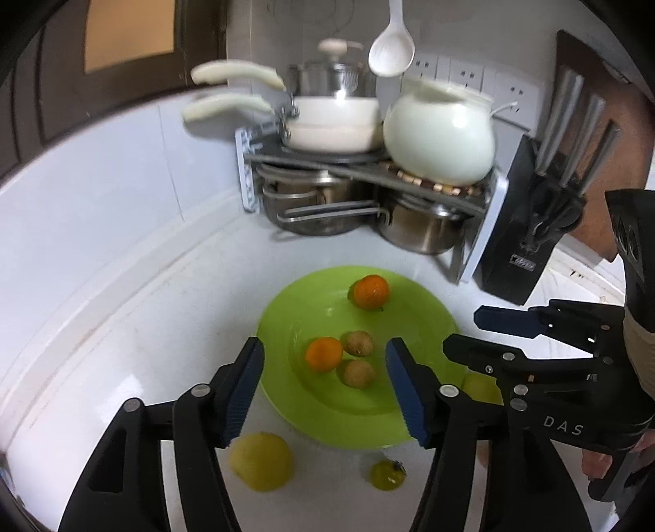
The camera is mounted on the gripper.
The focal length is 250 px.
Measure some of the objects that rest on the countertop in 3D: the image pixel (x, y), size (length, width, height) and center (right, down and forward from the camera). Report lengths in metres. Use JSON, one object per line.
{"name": "yellow lemon", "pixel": [387, 475], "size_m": [0.029, 0.024, 0.024], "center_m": [0.047, 0.166, 0.145]}

